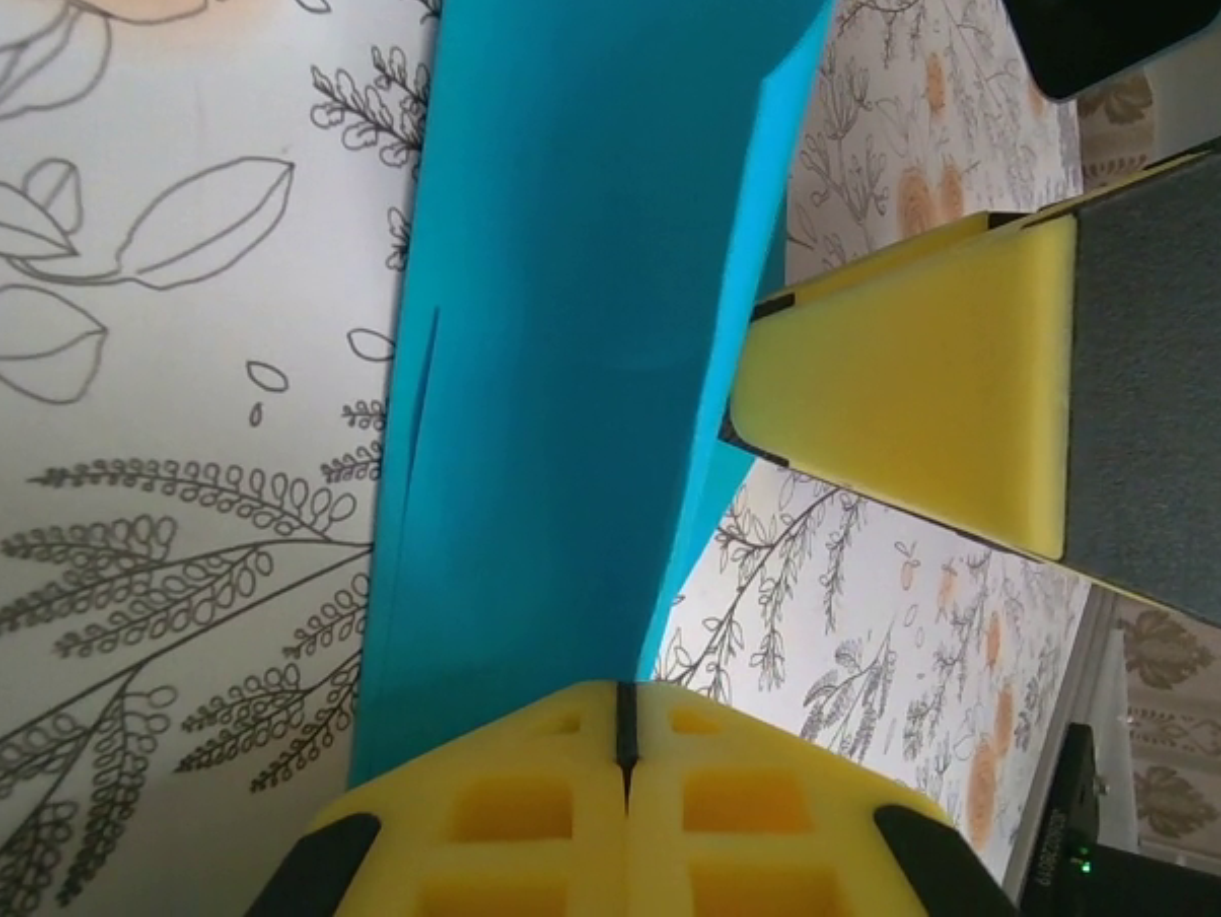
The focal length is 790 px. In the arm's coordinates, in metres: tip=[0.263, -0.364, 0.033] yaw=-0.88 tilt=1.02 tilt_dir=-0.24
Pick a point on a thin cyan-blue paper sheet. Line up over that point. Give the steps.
Thin cyan-blue paper sheet: pixel (597, 35)
Spot straight below the gripper: (519, 698)
Error right in the picture ≈ -0.008 m (measured in the arm's xy plane; from this camera angle, the point appears right of the landing spot)
Error up in the picture ≈ 0.079 m
Picture right, in the arm's axes = (cos(yaw), sin(yaw)) = (cos(-0.88), sin(-0.88)) = (0.637, -0.771)
Picture up, in the arm's axes = (-sin(yaw), cos(yaw)) = (0.771, 0.637)
Move = error right × picture right + error up × picture up = -0.008 × (0.637, -0.771) + 0.079 × (0.771, 0.637) = (0.056, 0.056) m
Goal = tip + move = (0.263, -0.364) + (0.056, 0.056) = (0.319, -0.308) m
Distance to move = √(0.056² + 0.056²) = 0.079 m
Lined up before moving (within 0.02 m)? 0.079 ≥ 0.02, so no
